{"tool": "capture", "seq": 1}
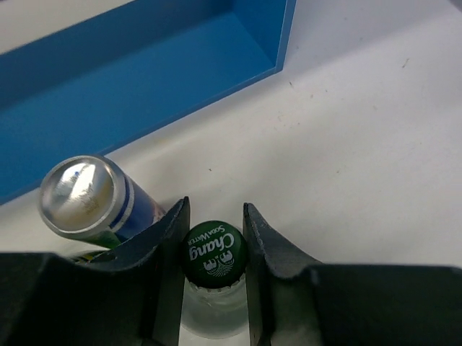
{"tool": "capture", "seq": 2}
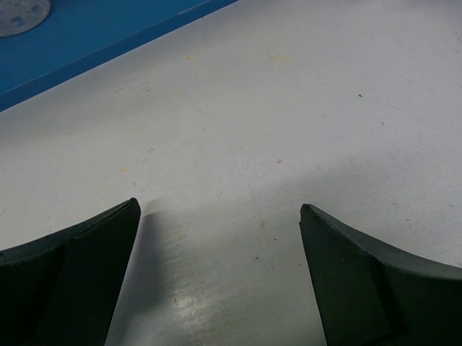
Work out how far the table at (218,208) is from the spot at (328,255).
7 cm

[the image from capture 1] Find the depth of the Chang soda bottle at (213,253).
11 cm

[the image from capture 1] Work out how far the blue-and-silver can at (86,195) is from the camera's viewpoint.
16 cm

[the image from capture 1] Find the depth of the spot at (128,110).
33 cm

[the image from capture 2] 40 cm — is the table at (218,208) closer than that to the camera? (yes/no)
yes

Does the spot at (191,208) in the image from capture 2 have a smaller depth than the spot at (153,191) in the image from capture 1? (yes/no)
yes

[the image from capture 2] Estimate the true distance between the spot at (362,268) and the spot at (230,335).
8 cm

